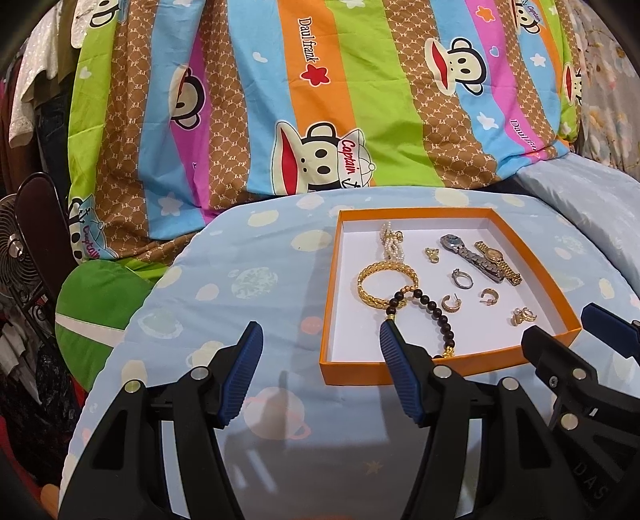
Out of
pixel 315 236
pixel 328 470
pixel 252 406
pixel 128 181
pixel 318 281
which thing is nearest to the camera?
pixel 328 470

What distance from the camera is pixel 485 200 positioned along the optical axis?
0.346 metres

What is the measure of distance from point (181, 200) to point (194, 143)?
0.152 m

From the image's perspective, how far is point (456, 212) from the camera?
277mm

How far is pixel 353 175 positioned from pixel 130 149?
1.561ft

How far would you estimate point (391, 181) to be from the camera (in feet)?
1.536

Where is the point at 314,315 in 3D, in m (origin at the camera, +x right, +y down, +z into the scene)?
(-0.005, 0.048, 0.208)

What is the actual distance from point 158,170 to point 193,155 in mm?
109

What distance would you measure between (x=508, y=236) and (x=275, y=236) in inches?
11.52

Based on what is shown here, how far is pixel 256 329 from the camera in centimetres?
10.5

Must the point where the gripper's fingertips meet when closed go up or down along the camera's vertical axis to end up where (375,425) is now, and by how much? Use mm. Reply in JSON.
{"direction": "down", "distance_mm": 68}

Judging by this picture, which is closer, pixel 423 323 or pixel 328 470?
pixel 328 470

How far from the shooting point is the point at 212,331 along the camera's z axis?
0.207m

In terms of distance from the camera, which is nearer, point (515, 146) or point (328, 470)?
point (328, 470)

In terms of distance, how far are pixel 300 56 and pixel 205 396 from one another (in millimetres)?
626

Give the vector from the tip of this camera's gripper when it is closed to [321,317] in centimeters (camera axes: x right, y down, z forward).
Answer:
(0.1, 1.4, 7.6)

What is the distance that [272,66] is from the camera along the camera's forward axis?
0.417m

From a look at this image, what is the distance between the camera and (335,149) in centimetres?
47.6

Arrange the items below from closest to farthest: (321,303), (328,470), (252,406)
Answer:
(328,470), (252,406), (321,303)

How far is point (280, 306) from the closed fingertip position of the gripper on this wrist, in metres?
0.099

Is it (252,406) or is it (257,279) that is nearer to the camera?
(252,406)

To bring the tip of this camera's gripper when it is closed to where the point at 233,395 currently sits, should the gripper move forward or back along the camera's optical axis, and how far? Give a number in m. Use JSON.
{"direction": "back", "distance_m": 0.060}

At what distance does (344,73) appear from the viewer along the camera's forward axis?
17.72 inches

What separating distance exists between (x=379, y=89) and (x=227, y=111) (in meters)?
0.364

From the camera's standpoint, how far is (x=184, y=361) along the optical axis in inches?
7.03

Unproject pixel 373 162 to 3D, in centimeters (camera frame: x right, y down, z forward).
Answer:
(11.3, -20.8, 48.9)

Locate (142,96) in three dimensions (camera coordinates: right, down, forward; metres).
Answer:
(-0.365, -0.337, 0.320)
